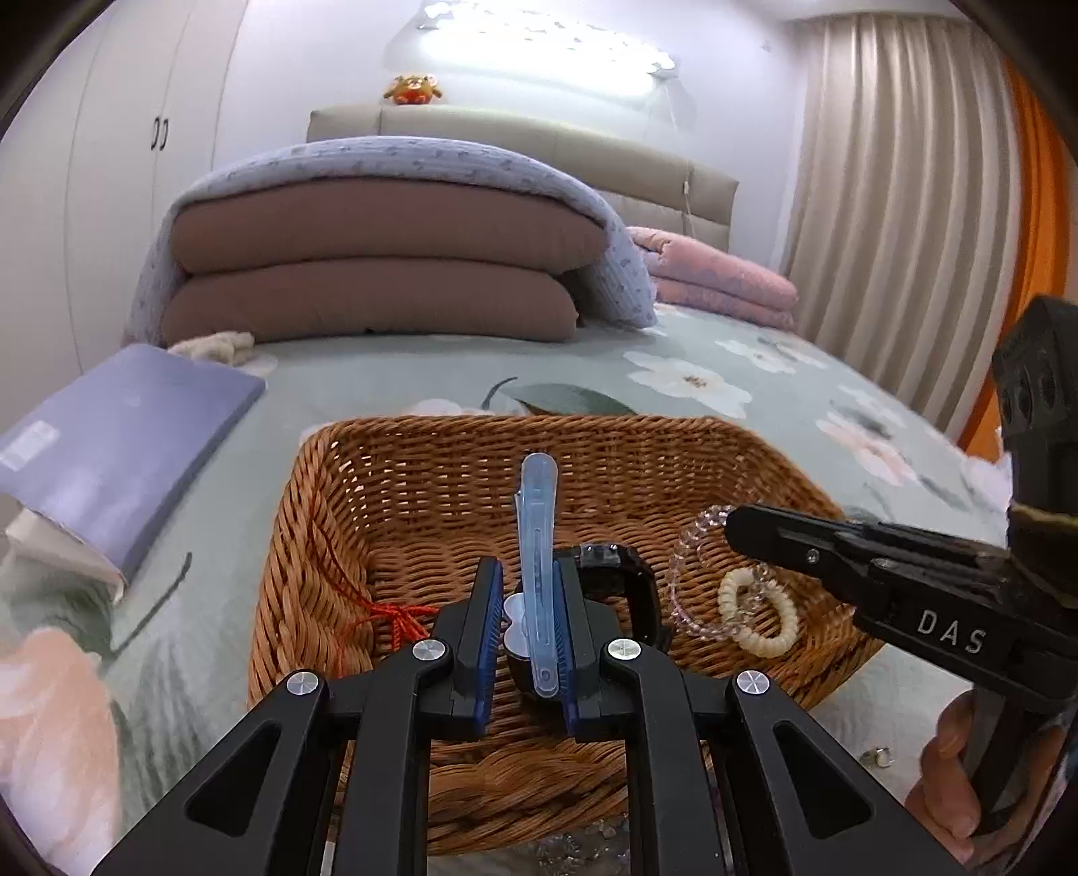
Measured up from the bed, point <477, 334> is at 0 mm.
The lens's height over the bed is 172 mm.
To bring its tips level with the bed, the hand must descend 73 mm.
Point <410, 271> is 90 mm above the bed.
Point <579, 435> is 59 mm above the bed.
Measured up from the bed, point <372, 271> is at 91 mm.
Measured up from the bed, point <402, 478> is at 40 mm.
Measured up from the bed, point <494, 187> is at 216 mm.
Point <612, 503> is 19 mm above the bed.
